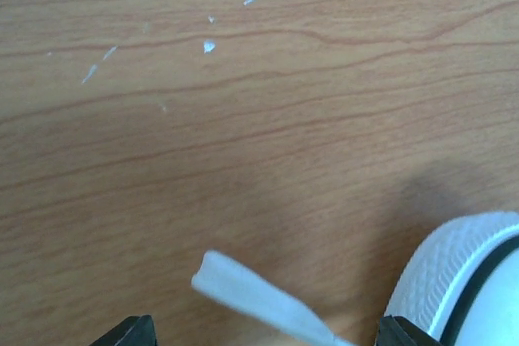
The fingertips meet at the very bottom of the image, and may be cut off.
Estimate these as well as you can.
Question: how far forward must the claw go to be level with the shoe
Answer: About 1.8 cm

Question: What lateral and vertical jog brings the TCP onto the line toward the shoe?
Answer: Right 6.4 cm, up 0.3 cm

